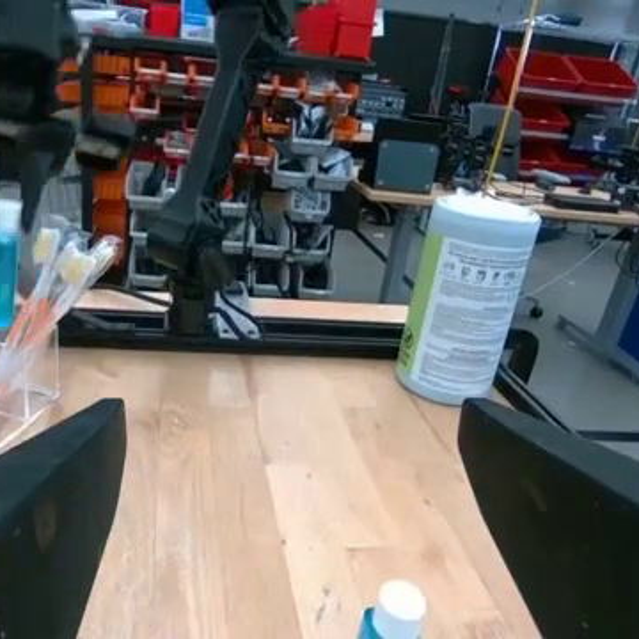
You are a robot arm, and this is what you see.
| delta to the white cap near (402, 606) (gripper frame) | 2.7 inches to the right, then 6.7 inches down, then 4.5 inches forward |
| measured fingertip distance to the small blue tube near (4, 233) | 13.0 inches |
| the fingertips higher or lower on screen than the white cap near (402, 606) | higher |
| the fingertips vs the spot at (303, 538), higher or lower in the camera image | higher |
